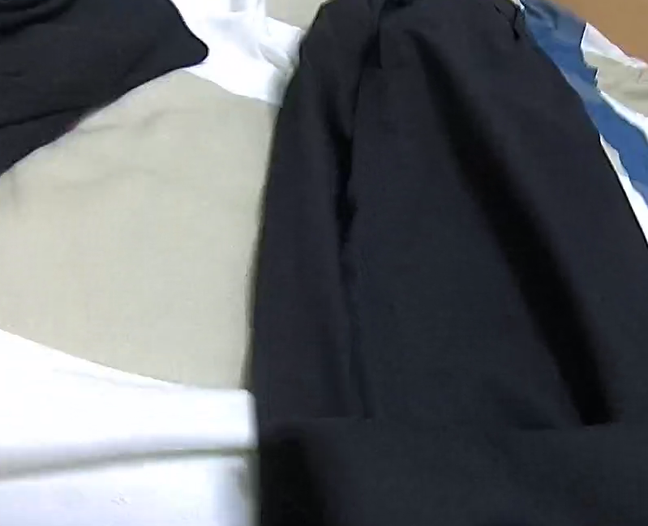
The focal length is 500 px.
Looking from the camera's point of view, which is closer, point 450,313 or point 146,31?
point 450,313

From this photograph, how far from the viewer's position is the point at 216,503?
11.6cm

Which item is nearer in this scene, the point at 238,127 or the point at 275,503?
the point at 275,503

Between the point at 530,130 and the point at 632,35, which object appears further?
the point at 632,35

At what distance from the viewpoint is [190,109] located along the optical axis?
0.222m

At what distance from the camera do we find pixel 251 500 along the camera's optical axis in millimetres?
120

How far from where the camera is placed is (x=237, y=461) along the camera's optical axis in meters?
0.126

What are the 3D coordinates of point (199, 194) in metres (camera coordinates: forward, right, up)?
(0.189, -0.048, 0.028)

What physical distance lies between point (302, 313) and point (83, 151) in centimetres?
11.2

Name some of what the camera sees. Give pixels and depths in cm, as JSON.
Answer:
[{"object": "black garment", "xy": [459, 225], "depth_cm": 21.4}]

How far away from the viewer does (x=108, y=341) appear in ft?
0.440

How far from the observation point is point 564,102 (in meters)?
0.301

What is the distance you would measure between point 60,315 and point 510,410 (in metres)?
0.153

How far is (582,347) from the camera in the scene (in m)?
0.182

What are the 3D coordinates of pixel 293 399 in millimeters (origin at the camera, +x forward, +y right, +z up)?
(140, -9, -39)

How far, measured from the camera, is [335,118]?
23.3 centimetres

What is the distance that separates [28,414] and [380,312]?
0.118 meters

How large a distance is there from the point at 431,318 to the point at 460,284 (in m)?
0.024
